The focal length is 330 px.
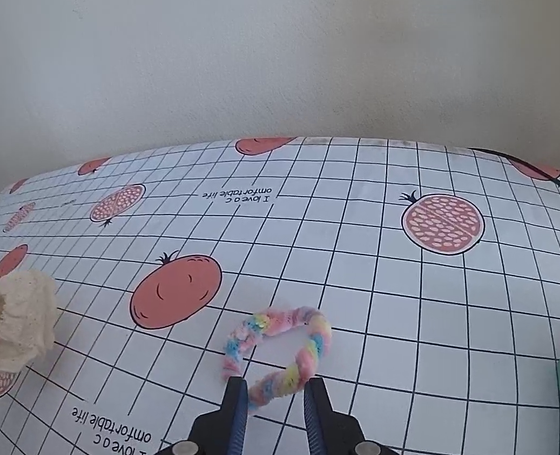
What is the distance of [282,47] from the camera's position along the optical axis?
1.209 feet

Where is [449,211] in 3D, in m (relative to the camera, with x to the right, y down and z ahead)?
(0.128, -0.018, 0.231)

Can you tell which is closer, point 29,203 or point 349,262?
point 349,262

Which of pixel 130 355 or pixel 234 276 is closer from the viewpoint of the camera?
pixel 130 355

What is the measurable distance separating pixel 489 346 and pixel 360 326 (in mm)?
75

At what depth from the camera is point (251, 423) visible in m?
0.140

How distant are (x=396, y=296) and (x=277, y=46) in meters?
0.332

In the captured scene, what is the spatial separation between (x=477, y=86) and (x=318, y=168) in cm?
22.6

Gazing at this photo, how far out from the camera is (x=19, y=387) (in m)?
0.177

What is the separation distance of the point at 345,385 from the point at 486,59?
369 mm

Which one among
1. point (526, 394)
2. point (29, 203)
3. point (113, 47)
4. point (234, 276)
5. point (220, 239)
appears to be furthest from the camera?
point (29, 203)

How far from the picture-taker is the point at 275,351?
0.558 feet

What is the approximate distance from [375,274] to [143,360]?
153mm

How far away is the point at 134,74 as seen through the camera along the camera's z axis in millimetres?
444

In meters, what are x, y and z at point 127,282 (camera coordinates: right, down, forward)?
(-0.118, 0.039, 0.236)

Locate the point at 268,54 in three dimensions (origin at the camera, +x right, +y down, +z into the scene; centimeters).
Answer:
(-1.2, -22.1, 38.0)

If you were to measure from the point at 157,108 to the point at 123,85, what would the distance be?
0.247 feet

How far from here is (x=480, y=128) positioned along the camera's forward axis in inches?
13.52

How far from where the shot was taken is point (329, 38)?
344 millimetres

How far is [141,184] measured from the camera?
14.26 inches

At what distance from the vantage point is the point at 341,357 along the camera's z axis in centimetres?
16.0

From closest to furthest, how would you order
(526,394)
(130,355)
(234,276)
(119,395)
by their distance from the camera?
(526,394), (119,395), (130,355), (234,276)

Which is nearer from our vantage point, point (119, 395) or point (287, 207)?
point (119, 395)
